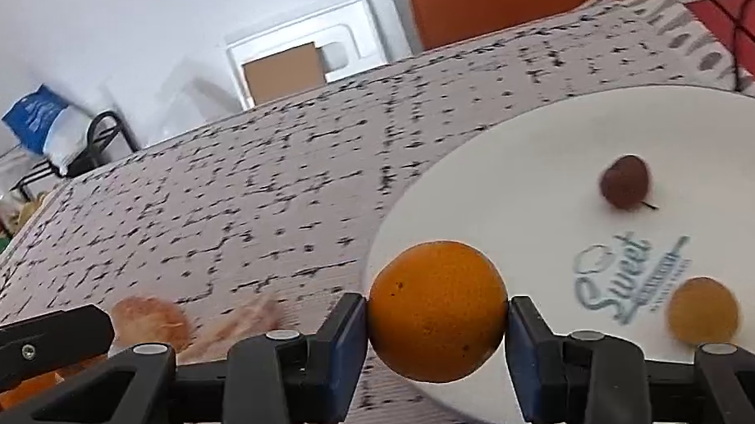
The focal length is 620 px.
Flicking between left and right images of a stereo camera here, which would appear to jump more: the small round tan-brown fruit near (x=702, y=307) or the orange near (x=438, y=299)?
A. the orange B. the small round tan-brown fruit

A

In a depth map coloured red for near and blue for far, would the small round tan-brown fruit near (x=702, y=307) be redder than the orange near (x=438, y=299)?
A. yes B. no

B

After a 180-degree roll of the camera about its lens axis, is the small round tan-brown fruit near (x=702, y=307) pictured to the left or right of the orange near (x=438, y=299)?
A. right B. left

B

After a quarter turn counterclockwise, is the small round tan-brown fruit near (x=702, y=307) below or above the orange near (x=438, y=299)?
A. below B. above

B

